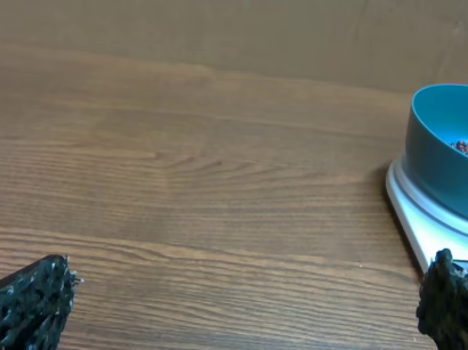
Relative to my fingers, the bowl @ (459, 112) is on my right.
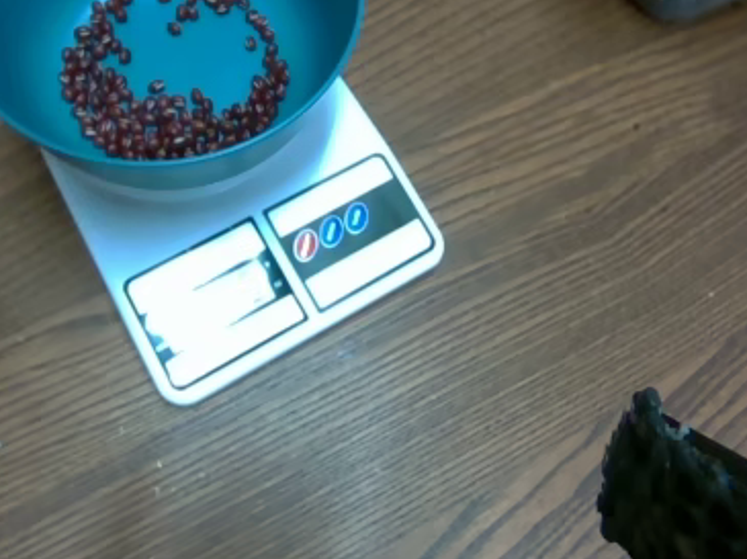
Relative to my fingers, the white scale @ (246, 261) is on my left.
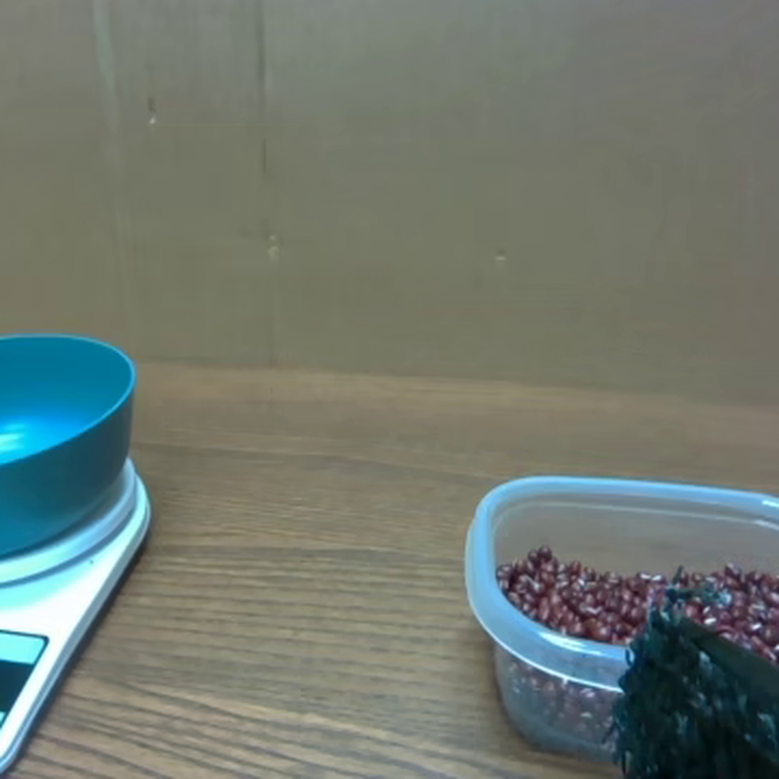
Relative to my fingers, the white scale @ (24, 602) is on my left.
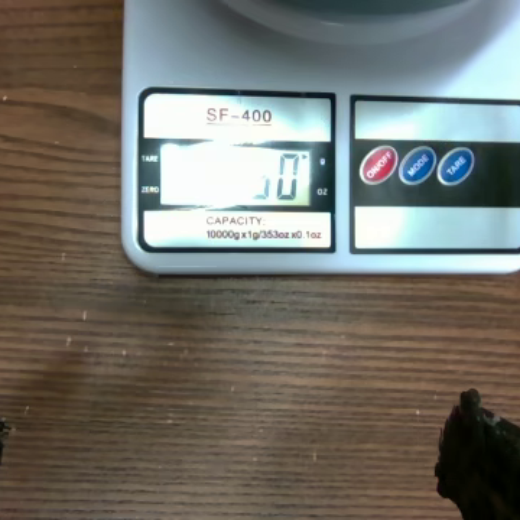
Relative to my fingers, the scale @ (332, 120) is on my right.
